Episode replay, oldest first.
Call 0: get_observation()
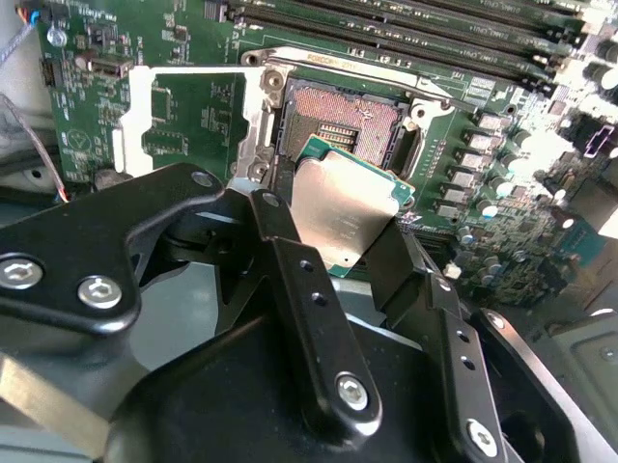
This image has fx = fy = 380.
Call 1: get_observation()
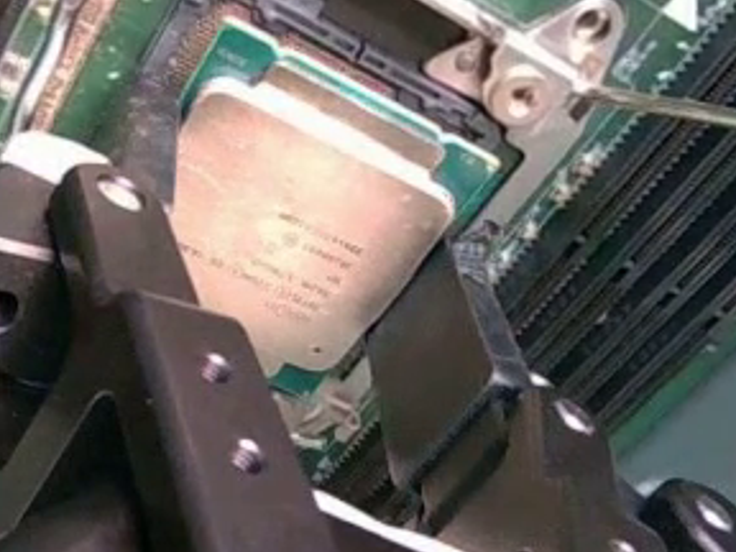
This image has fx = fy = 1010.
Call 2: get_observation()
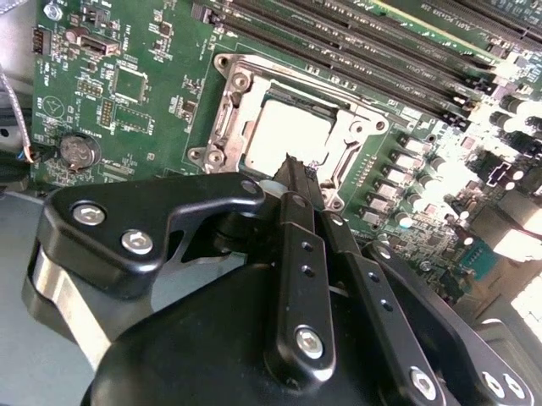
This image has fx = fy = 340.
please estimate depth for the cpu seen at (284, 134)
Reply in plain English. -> Estimated at 18.8 centimeters.
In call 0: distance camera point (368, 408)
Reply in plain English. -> Roughly 6.0 centimeters.
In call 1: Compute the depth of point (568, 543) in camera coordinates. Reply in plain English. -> I'd say 9.6 centimeters.
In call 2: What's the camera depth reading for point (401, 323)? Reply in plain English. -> 7.9 centimeters from the camera.
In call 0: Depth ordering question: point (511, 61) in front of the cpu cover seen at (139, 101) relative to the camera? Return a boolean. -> false
